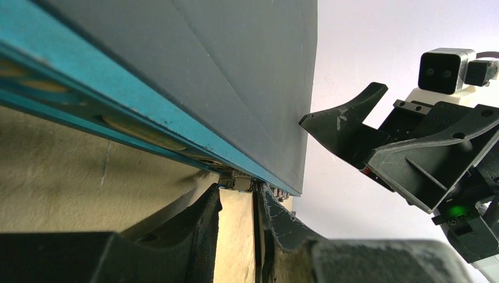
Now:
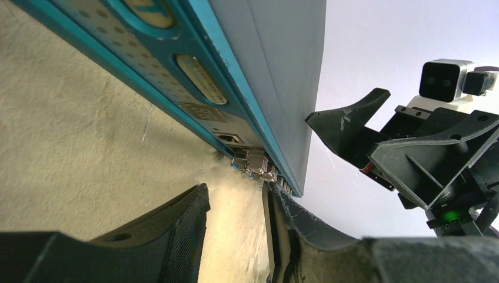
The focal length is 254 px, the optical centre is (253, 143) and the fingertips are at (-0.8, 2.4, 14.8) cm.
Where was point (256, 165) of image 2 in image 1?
[243, 185]
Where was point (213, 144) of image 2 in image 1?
[195, 165]
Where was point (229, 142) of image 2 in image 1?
[211, 163]
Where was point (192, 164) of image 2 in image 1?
[170, 192]
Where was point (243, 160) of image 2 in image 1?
[229, 179]
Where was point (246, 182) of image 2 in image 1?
[238, 193]
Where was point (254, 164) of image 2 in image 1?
[241, 185]
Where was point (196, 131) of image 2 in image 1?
[172, 157]
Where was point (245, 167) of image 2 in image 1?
[231, 187]
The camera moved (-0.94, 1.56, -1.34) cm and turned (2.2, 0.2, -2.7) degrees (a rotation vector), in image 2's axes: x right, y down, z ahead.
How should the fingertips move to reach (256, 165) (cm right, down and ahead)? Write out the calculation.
In image 1: (243, 185)
Lens distortion: small
With the camera's turn undone = (243, 185) rotated by (-2.2, -0.2, 2.7) degrees = (240, 195)
Parallax in y = 195 - 165 = 30 px
Pixels from centre = 195 - 143 = 52 px
Depth = (focal length × move down - pixels from centre × move ahead) / parallax = (254 × 1.56 - 52 × (-1.34)) / 30 = (396.24 - (-69.68)) / 30 = 465.92 / 30 = 15.5 cm
Right of the camera = (x - centre x) × depth / focal length = (256 - 253) × 15.5 / 254 = 0.2 cm
Down from the camera = (y - centre y) × depth / focal length = (165 - 143) × 15.5 / 254 = 1.3 cm
From the fingertips = (right, down, depth) - fingertips = (0.2, 1.3, 15.5) - (-0.8, 2.4, 14.8) = (1.0, -1.1, 0.7) cm
Between the fingers? maybe
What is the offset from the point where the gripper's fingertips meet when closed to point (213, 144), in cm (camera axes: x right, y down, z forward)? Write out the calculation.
In image 1: (195, 165)
Lens distortion: small
With the camera's turn undone = (195, 165) rotated by (-2.2, -0.2, 2.7) degrees = (193, 172)
Parallax in y = 172 - 144 = 28 px
Pixels from centre = 172 - 143 = 29 px
Depth = (focal length × move down - pixels from centre × move ahead) / parallax = (254 × 1.56 - 29 × (-1.34)) / 28 = (396.24 - (-38.86)) / 28 = 435.1 / 28 = 15.5 cm
Right of the camera = (x - centre x) × depth / focal length = (213 - 253) × 15.5 / 254 = -2.4 cm
Down from the camera = (y - centre y) × depth / focal length = (144 - 143) × 15.5 / 254 = 0.1 cm
From the fingertips = (right, down, depth) - fingertips = (-2.4, 0.1, 15.5) - (-0.8, 2.4, 14.8) = (-1.6, -2.3, 0.7) cm
Between the fingers? no
